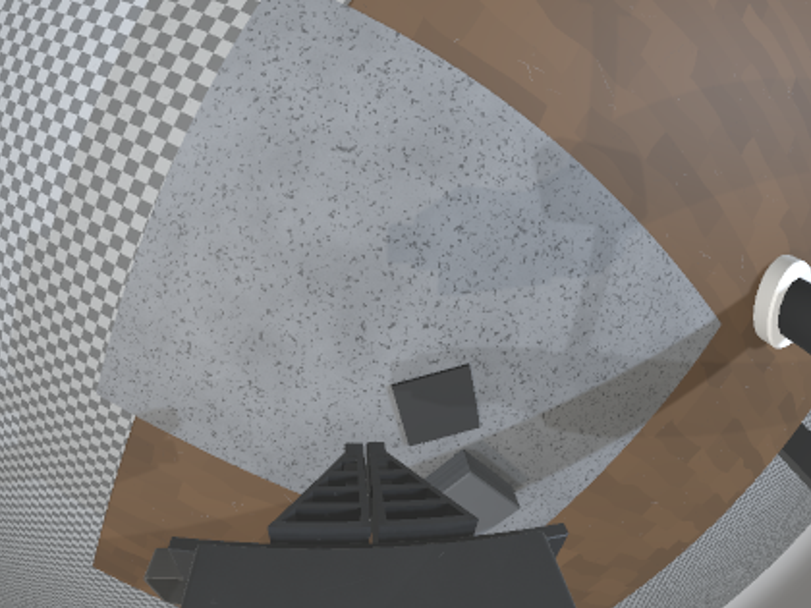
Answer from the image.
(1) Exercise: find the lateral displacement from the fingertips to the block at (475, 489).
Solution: 3.7 in right
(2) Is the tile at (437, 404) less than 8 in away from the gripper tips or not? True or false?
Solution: true
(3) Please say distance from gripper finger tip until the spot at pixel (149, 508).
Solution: 11.6 in
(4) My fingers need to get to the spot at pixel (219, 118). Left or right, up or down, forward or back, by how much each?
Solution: 3.1 in left, 5.6 in up and 4.6 in forward
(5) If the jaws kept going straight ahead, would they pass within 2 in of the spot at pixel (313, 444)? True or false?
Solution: false
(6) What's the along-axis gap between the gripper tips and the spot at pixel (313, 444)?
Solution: 4.5 in
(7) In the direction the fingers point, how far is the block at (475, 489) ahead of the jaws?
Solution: 3.2 in
